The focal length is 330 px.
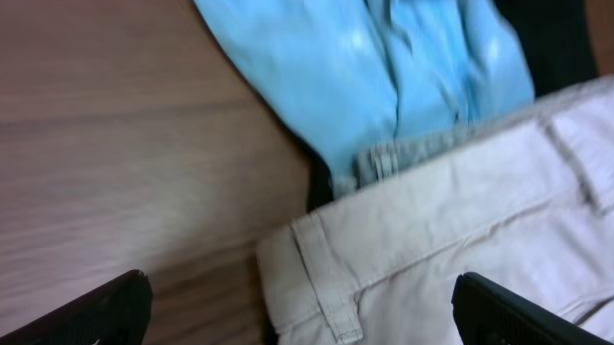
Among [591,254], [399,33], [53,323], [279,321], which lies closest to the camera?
[53,323]

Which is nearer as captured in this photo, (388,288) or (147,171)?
(388,288)

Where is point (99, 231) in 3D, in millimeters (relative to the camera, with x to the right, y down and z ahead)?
(-103, 29, 159)

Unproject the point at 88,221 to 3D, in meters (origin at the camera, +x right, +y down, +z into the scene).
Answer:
(-0.109, 0.024, 0.158)

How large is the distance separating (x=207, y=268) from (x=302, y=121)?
96 mm

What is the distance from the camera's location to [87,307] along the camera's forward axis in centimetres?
6.8

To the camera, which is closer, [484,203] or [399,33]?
[484,203]

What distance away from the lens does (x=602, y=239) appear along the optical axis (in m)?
0.157

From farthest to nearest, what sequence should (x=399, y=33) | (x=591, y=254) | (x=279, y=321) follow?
(x=399, y=33)
(x=591, y=254)
(x=279, y=321)

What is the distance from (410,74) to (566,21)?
15.1 centimetres

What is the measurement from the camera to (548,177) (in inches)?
6.14

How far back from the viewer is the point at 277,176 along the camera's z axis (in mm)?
196

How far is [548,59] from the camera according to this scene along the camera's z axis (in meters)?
0.238

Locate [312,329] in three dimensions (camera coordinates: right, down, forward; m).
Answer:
(0.002, 0.066, 0.136)

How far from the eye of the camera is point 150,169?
6.79 inches

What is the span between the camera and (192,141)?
0.183 metres

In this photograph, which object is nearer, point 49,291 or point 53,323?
point 53,323

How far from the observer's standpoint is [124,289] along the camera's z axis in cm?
8.1

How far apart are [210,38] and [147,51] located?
38 mm

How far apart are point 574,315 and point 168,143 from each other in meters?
0.226

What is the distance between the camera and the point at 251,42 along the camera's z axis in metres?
0.194

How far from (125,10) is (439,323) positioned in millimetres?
234

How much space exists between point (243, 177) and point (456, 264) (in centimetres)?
11.9
